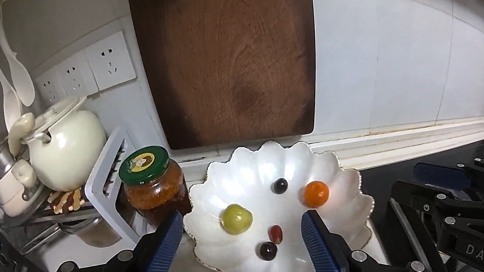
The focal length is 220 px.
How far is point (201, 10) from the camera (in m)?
0.25
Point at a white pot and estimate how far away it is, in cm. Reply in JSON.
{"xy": [68, 150], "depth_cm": 25.3}
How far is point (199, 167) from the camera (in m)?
0.45
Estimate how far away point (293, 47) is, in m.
0.29
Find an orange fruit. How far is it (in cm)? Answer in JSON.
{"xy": [316, 194], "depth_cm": 34.3}
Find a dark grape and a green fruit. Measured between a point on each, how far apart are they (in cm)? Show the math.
Dark grape: at (280, 186), depth ≈ 38.7 cm
Green fruit: at (237, 218), depth ≈ 31.9 cm
Difference across the image ≈ 8.7 cm
Depth difference = 38.7 - 31.9 = 6.8 cm
Distance = sqrt(difference across the image^2 + depth difference^2) = sqrt(8.7^2 + 6.8^2) = 11.0 cm
